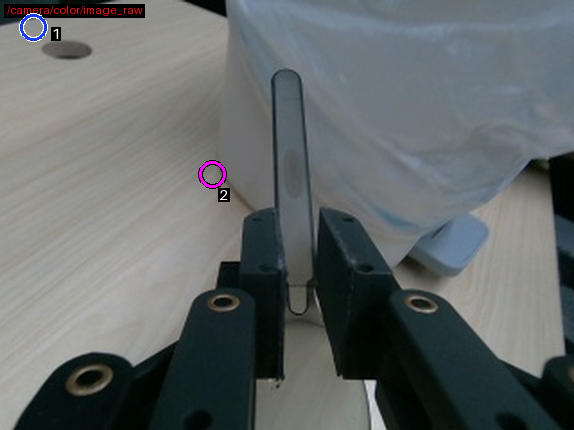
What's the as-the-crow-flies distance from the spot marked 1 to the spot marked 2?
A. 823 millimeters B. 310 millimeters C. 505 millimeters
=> B
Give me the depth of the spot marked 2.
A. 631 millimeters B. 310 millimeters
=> B
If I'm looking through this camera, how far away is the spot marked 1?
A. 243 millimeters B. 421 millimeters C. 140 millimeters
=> B
